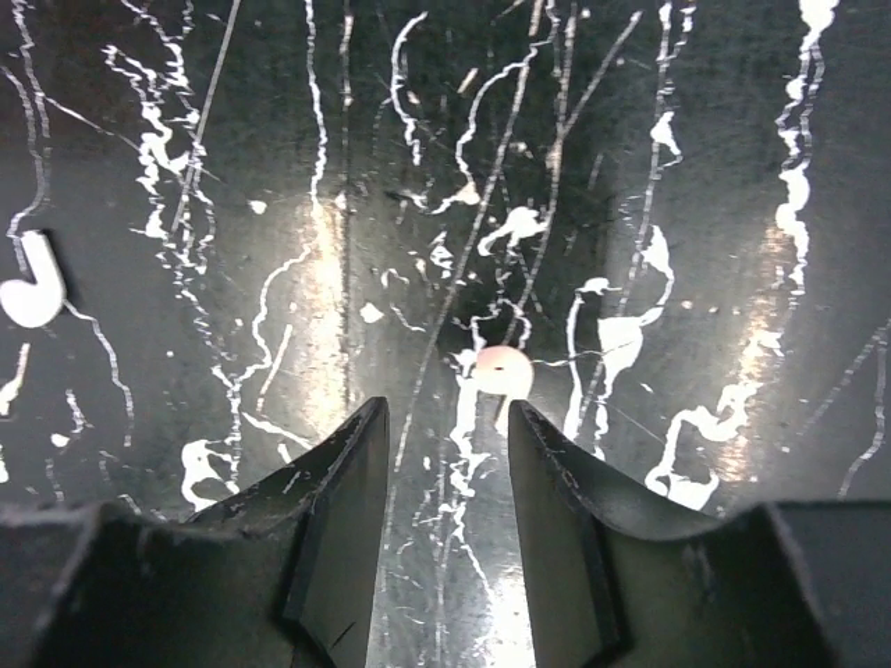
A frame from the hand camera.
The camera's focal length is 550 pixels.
Aligning the TCP with the white earbud located at column 32, row 305 requires a shift to the left.
The gripper's remaining advance to be level with the white earbud located at column 32, row 305 is 4.7 cm.
